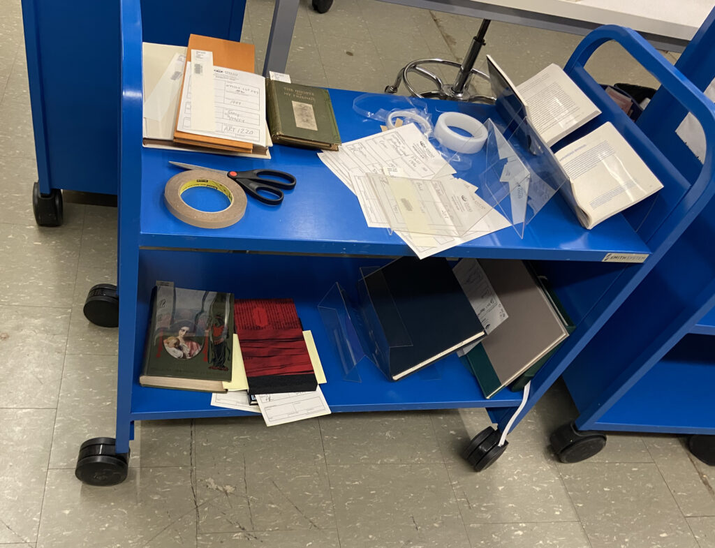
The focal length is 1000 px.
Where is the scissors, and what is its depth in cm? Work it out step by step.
Position in the image: (255, 181)
Edge pixels: (170, 163), (295, 186)
Size in the image = √((295 - 170)² + (186 - 163)²) = 127 px
Real size ≈ 18.0 cm
Depth = focal length × real size / size in the image = 1000 × 18.0 / 127 = 141.7 cm
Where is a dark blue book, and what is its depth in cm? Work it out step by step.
Position in the image: (416, 314)
Edge pixels: (403, 257), (427, 364)
Size in the image = √((427 - 403)² + (364 - 257)²) = 110 px
Real size ≈ 19.1 cm
Depth = focal length × real size / size in the image = 1000 × 19.1 / 110 = 173.6 cm
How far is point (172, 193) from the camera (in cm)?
134.5
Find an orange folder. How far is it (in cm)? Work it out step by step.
Position in the image: (228, 61)
Edge pixels: (215, 147), (222, 40)
Size in the image = √((222 - 215)² + (147 - 40)²) = 107 px
Real size ≈ 16.6 cm
Depth = focal length × real size / size in the image = 1000 × 16.6 / 107 = 155.1 cm
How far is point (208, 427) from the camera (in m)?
1.773
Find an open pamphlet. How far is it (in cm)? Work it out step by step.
Position in the image: (579, 159)
Edge pixels: (487, 59), (629, 206)
Size in the image = √((629 - 487)² + (206 - 59)²) = 204 px
Real size ≈ 32.1 cm
Depth = focal length × real size / size in the image = 1000 × 32.1 / 204 = 157.4 cm
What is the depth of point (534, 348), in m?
1.680
